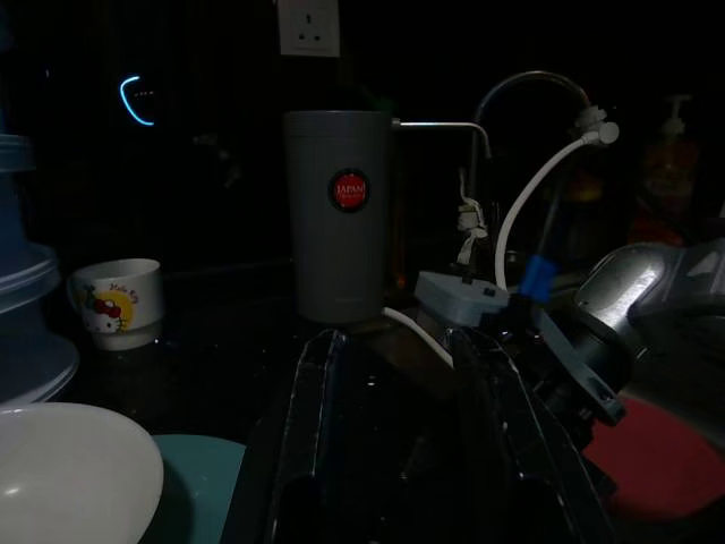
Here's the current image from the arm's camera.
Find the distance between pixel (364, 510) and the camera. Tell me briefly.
The depth at pixel (364, 510) is 280 mm.
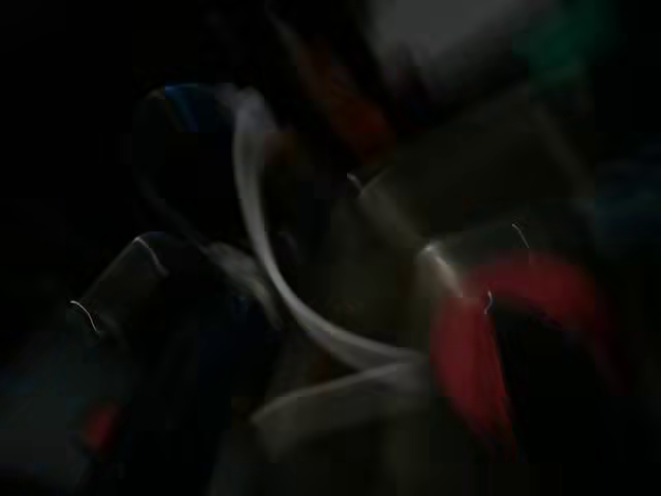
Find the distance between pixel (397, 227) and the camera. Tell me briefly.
The depth at pixel (397, 227) is 614 mm.
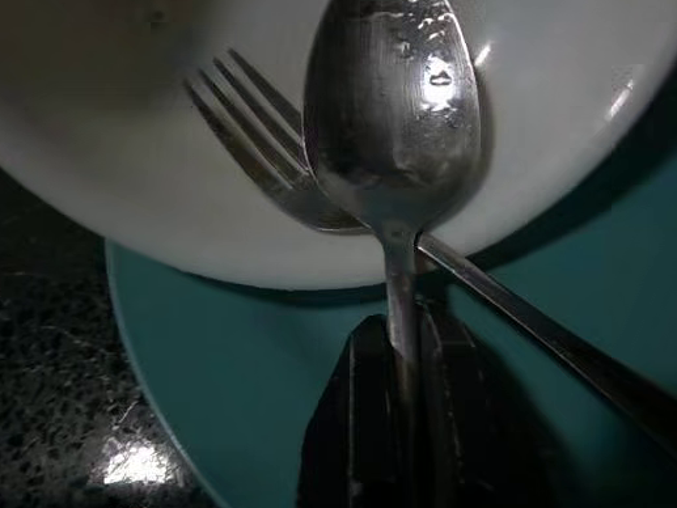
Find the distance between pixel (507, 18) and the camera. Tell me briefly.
The depth at pixel (507, 18) is 119 mm.
